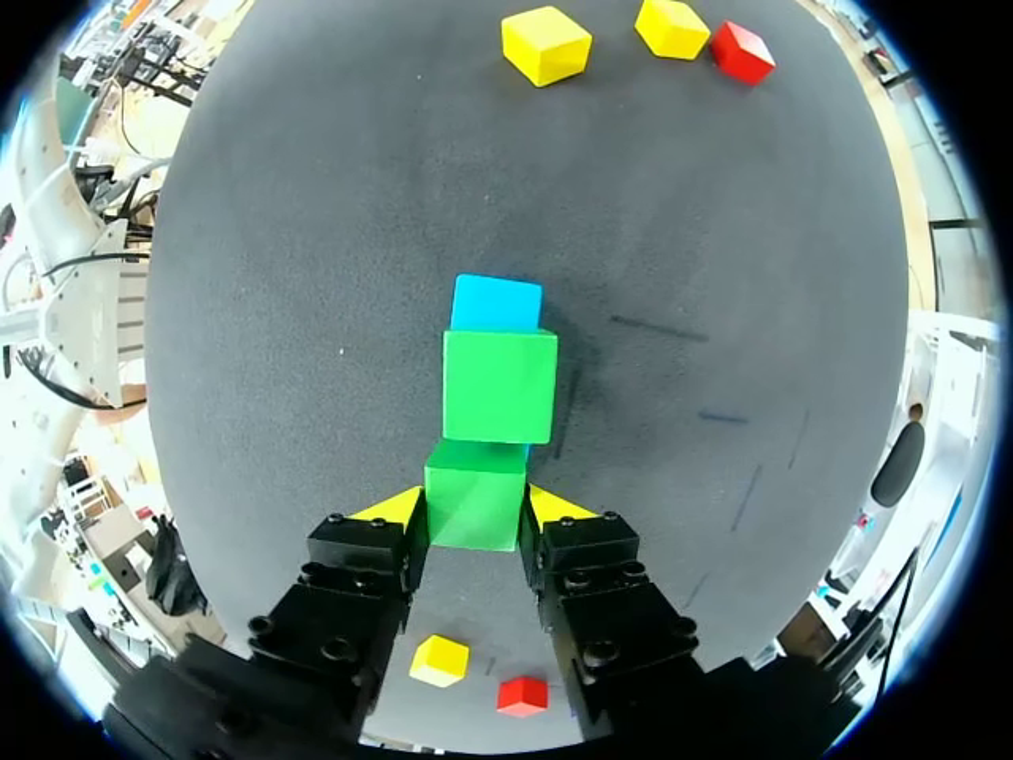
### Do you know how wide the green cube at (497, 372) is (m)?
0.029

